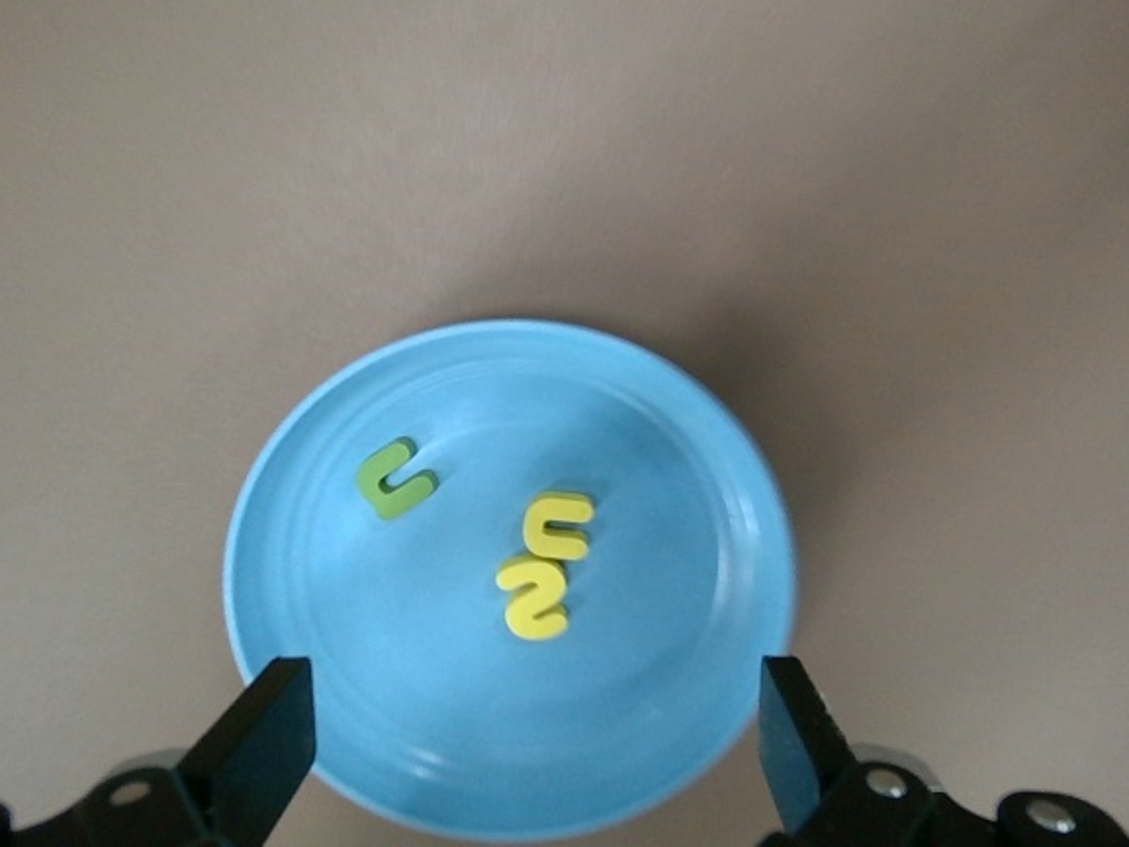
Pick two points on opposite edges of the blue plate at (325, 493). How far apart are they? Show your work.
Real size ≈ 19.6 cm
Edge pixels: (349, 366), (674, 790)
Size in the image = sqrt((674 - 349)^2 + (790 - 366)^2) = 534 px
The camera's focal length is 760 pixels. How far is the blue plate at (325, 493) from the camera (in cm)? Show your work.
Distance from the camera = focal length * real size / size in the image = 760 * 19.6 / 534 = 27.9 cm
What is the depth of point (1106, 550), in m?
0.302
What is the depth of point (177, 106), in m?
0.248
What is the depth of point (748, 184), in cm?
26.5
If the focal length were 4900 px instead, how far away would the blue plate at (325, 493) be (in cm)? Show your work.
Distance from the camera = focal length * real size / size in the image = 4900 * 19.6 / 534 = 179.9 cm
